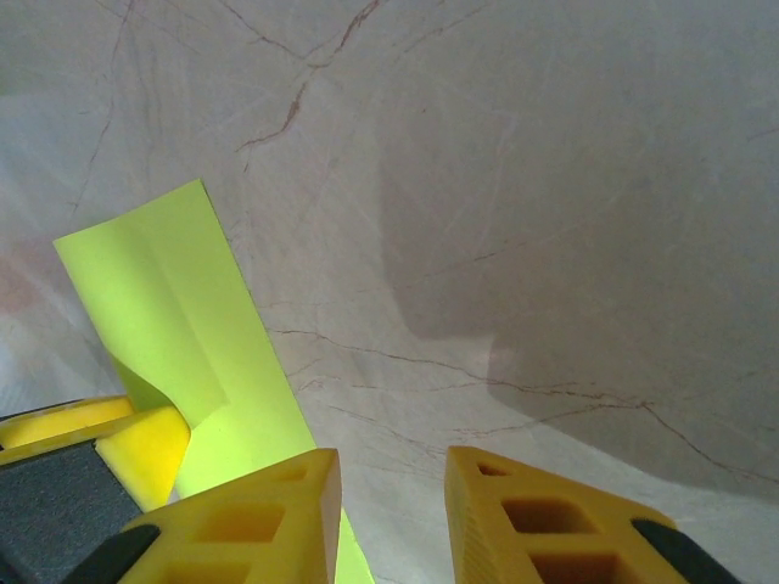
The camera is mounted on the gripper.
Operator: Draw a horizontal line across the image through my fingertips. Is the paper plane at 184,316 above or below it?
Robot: above
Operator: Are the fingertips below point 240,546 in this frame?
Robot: no
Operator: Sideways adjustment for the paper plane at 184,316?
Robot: left 71 millimetres
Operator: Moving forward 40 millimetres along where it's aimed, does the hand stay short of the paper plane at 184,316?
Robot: yes
